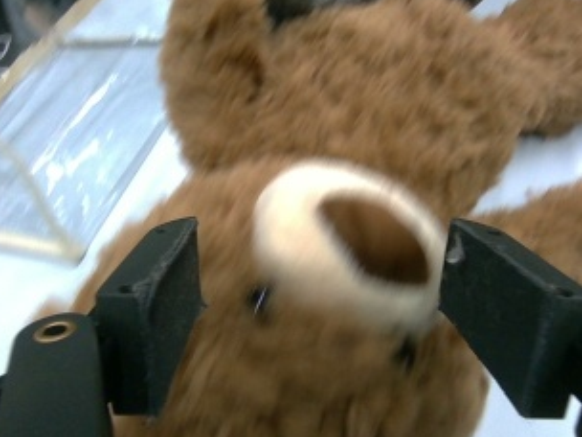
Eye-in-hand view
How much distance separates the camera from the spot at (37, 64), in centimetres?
Looks like 43.6cm.

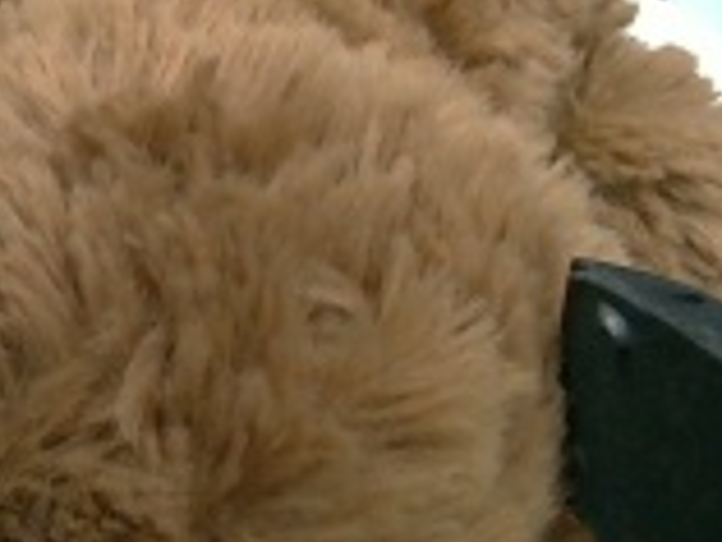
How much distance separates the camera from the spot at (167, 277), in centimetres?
Looks like 8.4cm.

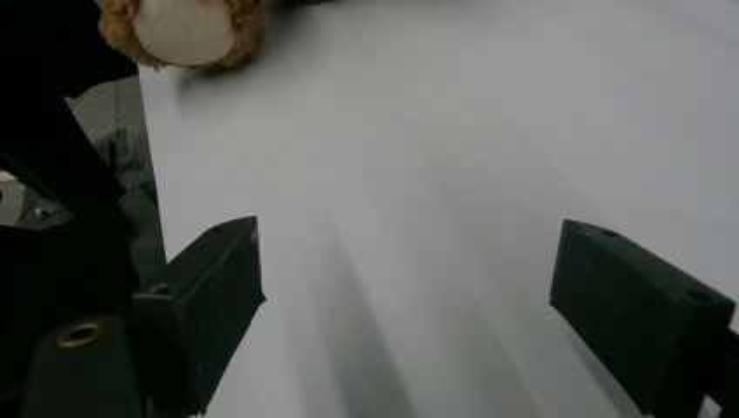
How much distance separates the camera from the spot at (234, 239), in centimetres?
Looks like 8.4cm.

